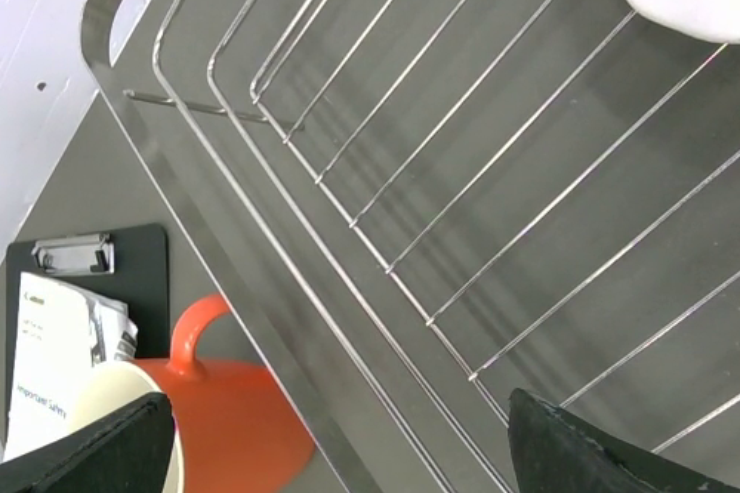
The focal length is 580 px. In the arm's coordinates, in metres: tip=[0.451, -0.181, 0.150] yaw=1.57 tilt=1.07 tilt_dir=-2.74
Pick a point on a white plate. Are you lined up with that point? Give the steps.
White plate: at (714, 8)
Where the gripper would land if lowered straight down: (508, 390)
Gap right in the picture ≈ 0.084 m
Gap up in the picture ≈ 0.103 m
Picture right, in the arm's axes = (cos(yaw), sin(yaw)) = (cos(1.57), sin(1.57)) = (0.001, 1.000)
Picture up, in the arm's axes = (-sin(yaw), cos(yaw)) = (-1.000, 0.001)
Move = gap right × picture right + gap up × picture up = 0.084 × (0.001, 1.000) + 0.103 × (-1.000, 0.001) = (-0.103, 0.084) m
Goal = tip + move = (0.451, -0.181) + (-0.103, 0.084) = (0.348, -0.097) m
Length of the move = √((-0.103)² + 0.084²) = 0.133 m
Lined up (within 0.02 m)? 0.133 ≥ 0.02, so no
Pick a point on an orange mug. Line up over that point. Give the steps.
Orange mug: at (243, 441)
Where the gripper would land if lowered straight down: (508, 390)
Gap right in the picture ≈ -0.093 m
Gap up in the picture ≈ -0.022 m
Picture right, in the arm's axes = (cos(yaw), sin(yaw)) = (cos(1.57), sin(1.57)) = (0.001, 1.000)
Picture up, in the arm's axes = (-sin(yaw), cos(yaw)) = (-1.000, 0.001)
Move = gap right × picture right + gap up × picture up = -0.093 × (0.001, 1.000) + (-0.022) × (-1.000, 0.001) = (0.022, -0.093) m
Goal = tip + move = (0.451, -0.181) + (0.022, -0.093) = (0.473, -0.274) m
Length of the move = √(0.022² + (-0.093)²) = 0.096 m
Lined up already (within 0.02 m)? 0.096 ≥ 0.02, so no
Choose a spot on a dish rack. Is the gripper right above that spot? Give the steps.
Dish rack: at (542, 182)
Where the gripper would land if lowered straight down: (508, 390)
Gap right in the picture ≈ 0.019 m
Gap up in the picture ≈ 0.087 m
Picture right, in the arm's axes = (cos(yaw), sin(yaw)) = (cos(1.57), sin(1.57)) = (0.001, 1.000)
Picture up, in the arm's axes = (-sin(yaw), cos(yaw)) = (-1.000, 0.001)
Move = gap right × picture right + gap up × picture up = 0.019 × (0.001, 1.000) + 0.087 × (-1.000, 0.001) = (-0.087, 0.019) m
Goal = tip + move = (0.451, -0.181) + (-0.087, 0.019) = (0.364, -0.162) m
Length of the move = √((-0.087)² + 0.019²) = 0.089 m
Lined up (within 0.02 m)? 0.089 ≥ 0.02, so no
